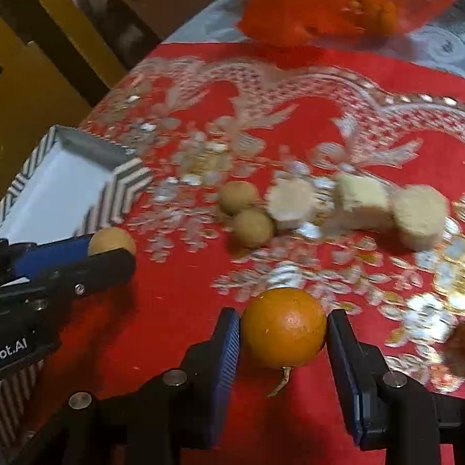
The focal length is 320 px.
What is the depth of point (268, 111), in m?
0.256
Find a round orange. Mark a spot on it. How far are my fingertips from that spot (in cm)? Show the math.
Where the fingertips would meet: at (282, 322), depth ≈ 12.9 cm
Round orange: at (284, 322), depth ≈ 10.7 cm
Forward = object depth − fingertip depth = 10.7 − 12.9 = -2.2 cm
Right of the fingertips ≈ 0.0 cm
Down from the fingertips ≈ -0.6 cm
Total distance = √(forward² + right² + down²) = √((-2.2)² + 0.0² + (-0.6)²) = 2.3 cm
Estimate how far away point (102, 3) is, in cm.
60.3
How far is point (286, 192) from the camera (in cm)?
18.9
